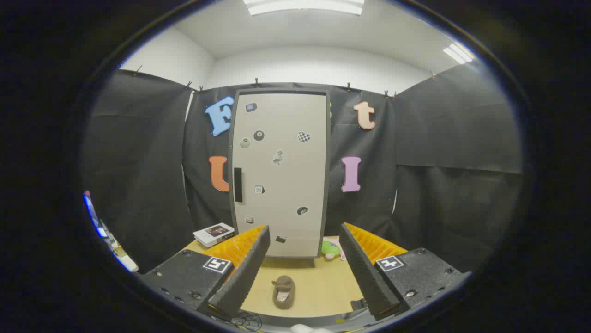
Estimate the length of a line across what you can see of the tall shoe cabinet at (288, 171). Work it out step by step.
Real span ~ 37.3 cm
Opposite edges: (231, 169), (327, 173)
Span in the image = sqrt((327 - 231)**2 + (173 - 169)**2) = 96 px
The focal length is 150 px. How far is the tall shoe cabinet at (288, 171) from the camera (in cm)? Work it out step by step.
Depth = focal length * real span / span in the image = 150 * 37.3 / 96 = 58.3 cm
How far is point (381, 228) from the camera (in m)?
1.11
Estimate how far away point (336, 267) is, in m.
0.60
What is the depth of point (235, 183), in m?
0.54
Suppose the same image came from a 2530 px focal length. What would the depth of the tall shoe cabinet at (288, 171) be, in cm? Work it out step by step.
Depth = focal length * real span / span in the image = 2530 * 37.3 / 96 = 983.0 cm
